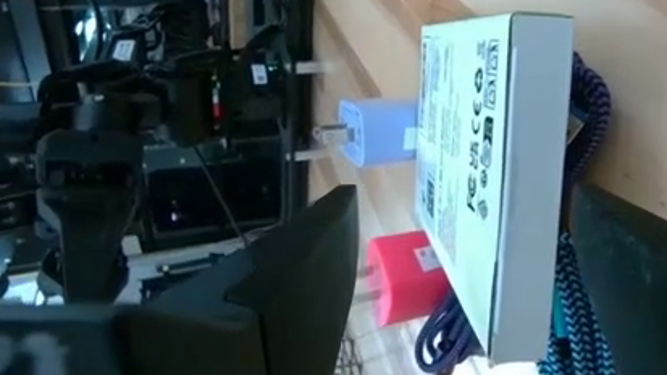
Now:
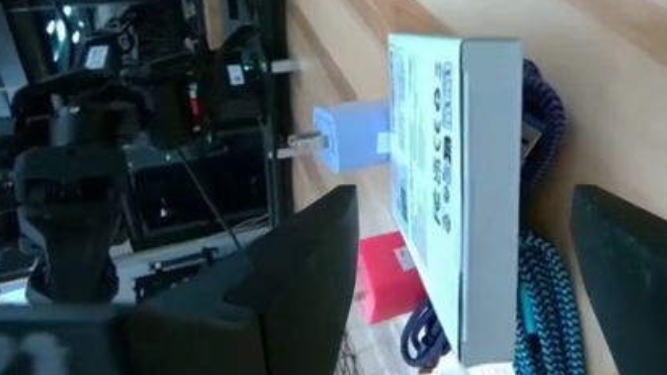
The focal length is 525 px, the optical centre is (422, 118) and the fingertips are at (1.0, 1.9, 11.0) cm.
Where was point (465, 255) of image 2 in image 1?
[502, 240]
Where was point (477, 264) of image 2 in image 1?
[512, 252]
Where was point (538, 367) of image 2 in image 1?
[567, 374]
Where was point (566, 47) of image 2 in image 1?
[614, 35]
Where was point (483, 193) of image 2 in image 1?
[525, 174]
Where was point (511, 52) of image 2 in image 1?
[563, 29]
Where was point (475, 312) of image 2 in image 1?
[507, 305]
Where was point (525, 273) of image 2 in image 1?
[559, 272]
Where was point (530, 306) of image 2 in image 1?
[561, 307]
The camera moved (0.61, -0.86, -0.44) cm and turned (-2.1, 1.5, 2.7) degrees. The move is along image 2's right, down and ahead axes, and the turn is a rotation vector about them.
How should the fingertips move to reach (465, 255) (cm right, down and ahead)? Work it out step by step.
Match in image 1: (502, 240)
Lens distortion: small
Corrected for the turn = (502, 240) rotated by (2.1, -1.5, -2.7) degrees = (493, 216)
Parallax in y = 216 − 255 = -39 px
Pixels from centre = 216 − 118 = 98 px
Depth = (focal length × move down − pixels from centre × move ahead) / parallax = (525 × (-0.86) − 98 × (-0.44)) / (-39) = (-451.5 − (-43.12)) / (-39) = -408.38 / (-39) = 10.5 cm
Right of the camera = (x − centre x) × depth / focal length = (465 − 422) × 10.5 / 525 = 0.9 cm
Down from the camera = (y − centre y) × depth / focal length = (255 − 118) × 10.5 / 525 = 2.7 cm
Offset = (right, down, depth) − fingertips = (0.9, 2.7, 10.5) − (1.0, 1.9, 11.0) = (-0.1, 0.8, -0.5) cm
If I closed now, would that point be between the fingertips? yes
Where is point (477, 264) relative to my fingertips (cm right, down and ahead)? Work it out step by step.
Match in image 1: (512, 252)
Lens distortion: small
Corrected for the turn = (512, 252) rotated by (2.1, -1.5, -2.7) degrees = (503, 227)
Parallax in y = 227 − 264 = -37 px
Pixels from centre = 227 − 118 = 109 px
Depth = (focal length × move down − pixels from centre × move ahead) / parallax = (525 × (-0.86) − 109 × (-0.44)) / (-37) = (-451.5 − (-47.96)) / (-37) = -403.54 / (-37) = 10.9 cm
Right of the camera = (x − centre x) × depth / focal length = (477 − 422) × 10.9 / 525 = 1.1 cm
Down from the camera = (y − centre y) × depth / focal length = (264 − 118) × 10.9 / 525 = 3.0 cm
Offset = (right, down, depth) − fingertips = (1.1, 3.0, 10.9) − (1.0, 1.9, 11.0) = (0.1, 1.1, -0.1) cm
If I closed now, would that point be between the fingertips? maybe
